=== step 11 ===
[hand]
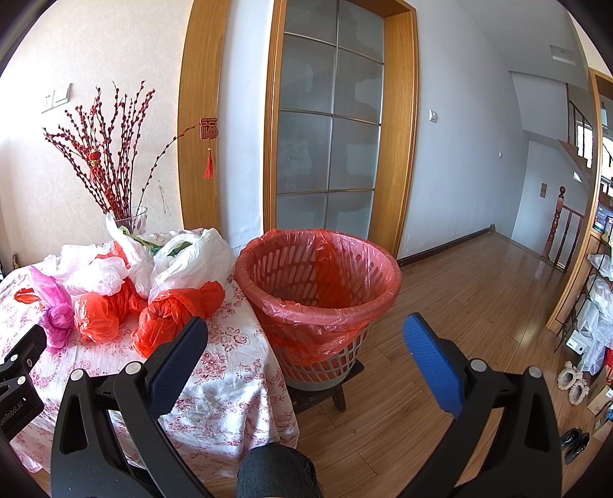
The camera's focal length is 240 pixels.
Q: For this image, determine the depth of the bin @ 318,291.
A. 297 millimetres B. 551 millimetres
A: B
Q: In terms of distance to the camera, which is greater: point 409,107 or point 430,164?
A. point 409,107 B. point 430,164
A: B
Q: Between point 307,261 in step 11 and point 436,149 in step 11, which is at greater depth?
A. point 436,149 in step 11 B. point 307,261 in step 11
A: A
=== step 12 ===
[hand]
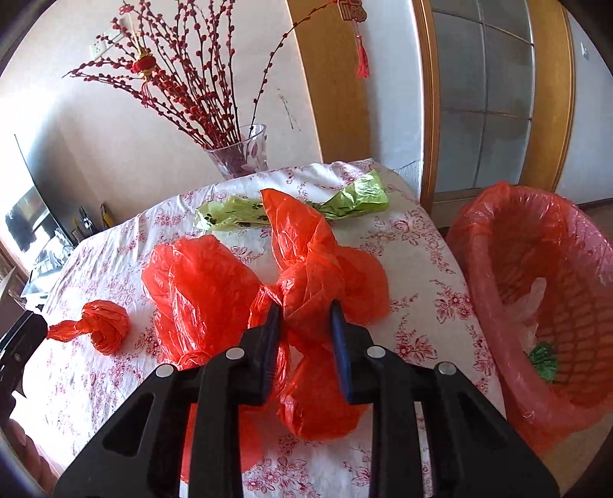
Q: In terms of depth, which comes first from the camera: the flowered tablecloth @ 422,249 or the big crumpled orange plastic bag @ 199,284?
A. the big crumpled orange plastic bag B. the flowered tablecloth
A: A
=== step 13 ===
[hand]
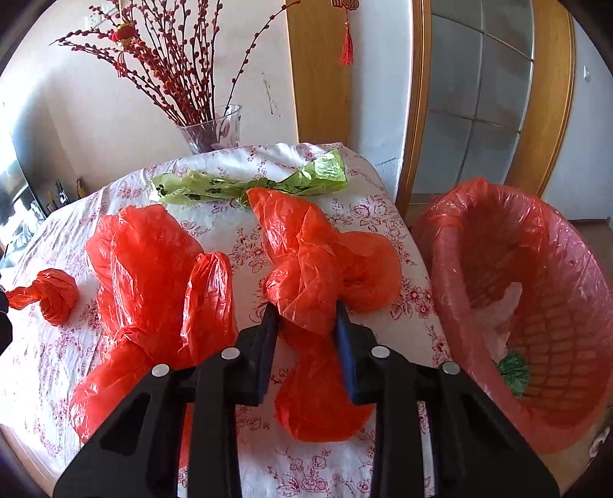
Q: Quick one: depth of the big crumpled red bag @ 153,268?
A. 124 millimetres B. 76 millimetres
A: A
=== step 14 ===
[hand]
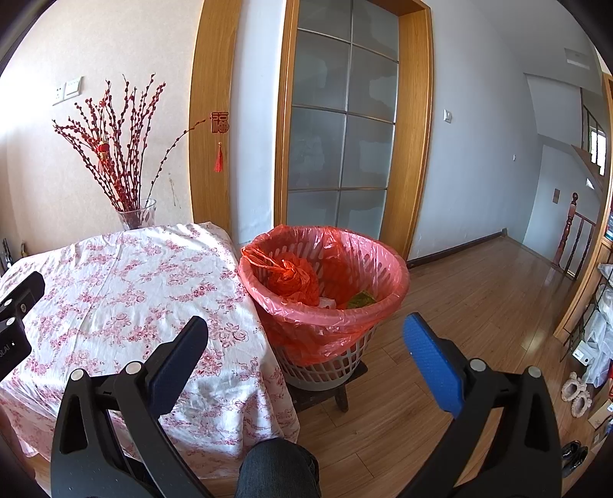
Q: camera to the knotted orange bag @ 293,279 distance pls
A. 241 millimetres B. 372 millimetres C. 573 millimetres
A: B
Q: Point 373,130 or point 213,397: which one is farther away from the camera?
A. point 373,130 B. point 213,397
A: A
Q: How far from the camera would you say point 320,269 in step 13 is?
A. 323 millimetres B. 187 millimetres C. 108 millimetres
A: C
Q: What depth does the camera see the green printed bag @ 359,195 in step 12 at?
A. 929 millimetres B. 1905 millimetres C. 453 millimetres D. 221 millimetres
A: D
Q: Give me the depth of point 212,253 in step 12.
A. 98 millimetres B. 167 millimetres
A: B
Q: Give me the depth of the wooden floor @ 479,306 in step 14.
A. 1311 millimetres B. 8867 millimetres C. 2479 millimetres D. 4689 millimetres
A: A
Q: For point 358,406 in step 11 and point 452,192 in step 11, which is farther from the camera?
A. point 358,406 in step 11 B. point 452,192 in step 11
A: B
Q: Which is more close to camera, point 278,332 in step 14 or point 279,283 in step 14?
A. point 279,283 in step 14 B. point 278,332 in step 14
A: B
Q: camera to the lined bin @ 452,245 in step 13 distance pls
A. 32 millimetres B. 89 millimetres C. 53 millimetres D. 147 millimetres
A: D
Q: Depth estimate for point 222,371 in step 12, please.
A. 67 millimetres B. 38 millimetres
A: A
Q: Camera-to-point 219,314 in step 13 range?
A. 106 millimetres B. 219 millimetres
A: A
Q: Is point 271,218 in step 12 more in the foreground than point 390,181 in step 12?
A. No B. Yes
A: B
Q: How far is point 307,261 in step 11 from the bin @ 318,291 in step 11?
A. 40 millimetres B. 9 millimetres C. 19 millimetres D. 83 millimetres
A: D
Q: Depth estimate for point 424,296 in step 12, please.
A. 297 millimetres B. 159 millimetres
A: B
